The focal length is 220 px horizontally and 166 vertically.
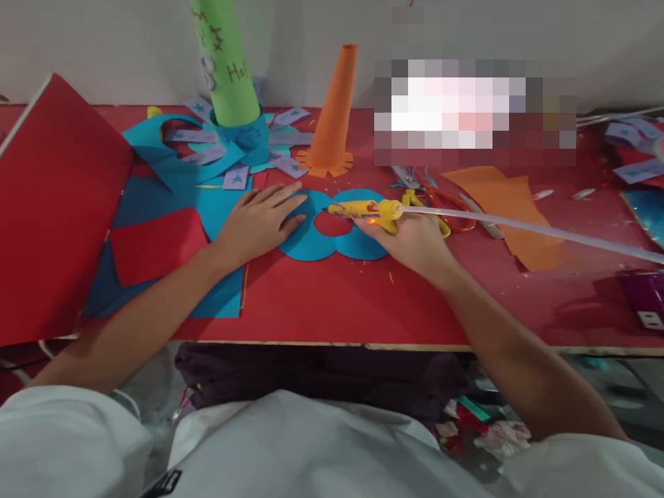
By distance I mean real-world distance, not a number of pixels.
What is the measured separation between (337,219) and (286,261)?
118mm

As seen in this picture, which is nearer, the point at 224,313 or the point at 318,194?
the point at 224,313

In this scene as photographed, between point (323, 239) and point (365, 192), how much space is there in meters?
0.131

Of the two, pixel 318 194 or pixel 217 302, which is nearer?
pixel 217 302

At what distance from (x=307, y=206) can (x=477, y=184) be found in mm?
298

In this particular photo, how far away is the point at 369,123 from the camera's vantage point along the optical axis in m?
0.436

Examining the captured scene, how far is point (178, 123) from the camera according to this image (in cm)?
38.6

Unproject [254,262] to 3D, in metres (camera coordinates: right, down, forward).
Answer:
(-0.113, 0.026, 0.304)

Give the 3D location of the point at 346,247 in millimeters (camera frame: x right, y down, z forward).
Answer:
(20, -3, 336)

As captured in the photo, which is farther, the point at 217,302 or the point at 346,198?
the point at 346,198

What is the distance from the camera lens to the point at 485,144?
0.625 metres

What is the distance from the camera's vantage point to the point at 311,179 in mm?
374

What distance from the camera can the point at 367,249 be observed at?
13.36 inches

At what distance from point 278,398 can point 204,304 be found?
21.0cm

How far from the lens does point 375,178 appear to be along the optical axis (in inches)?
15.76

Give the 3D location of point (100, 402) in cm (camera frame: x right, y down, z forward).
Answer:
(-22.8, 20.2, 17.7)

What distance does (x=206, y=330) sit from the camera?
26.1 cm

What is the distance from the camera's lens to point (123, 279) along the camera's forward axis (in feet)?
0.854

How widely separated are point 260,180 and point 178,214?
0.153m

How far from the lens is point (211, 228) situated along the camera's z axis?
31.1 cm

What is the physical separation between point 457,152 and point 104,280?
2.825 feet
